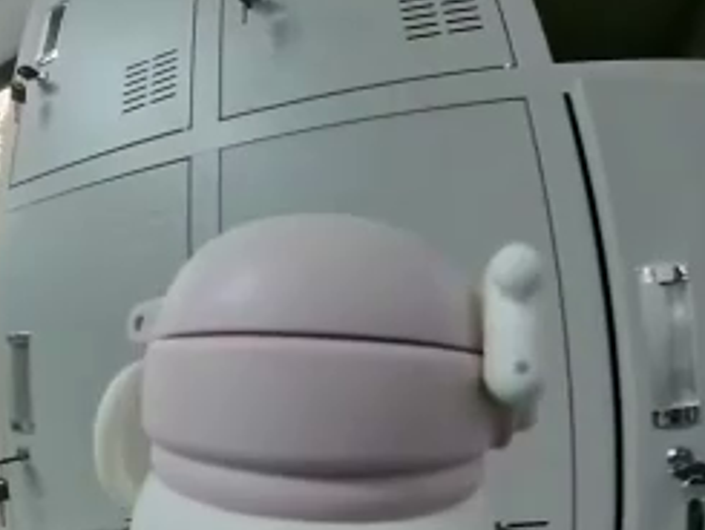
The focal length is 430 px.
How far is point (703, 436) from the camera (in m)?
0.231
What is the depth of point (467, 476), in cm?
6.1
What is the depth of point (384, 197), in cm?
32.3
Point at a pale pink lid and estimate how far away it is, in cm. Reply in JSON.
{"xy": [312, 396], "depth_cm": 5.3}
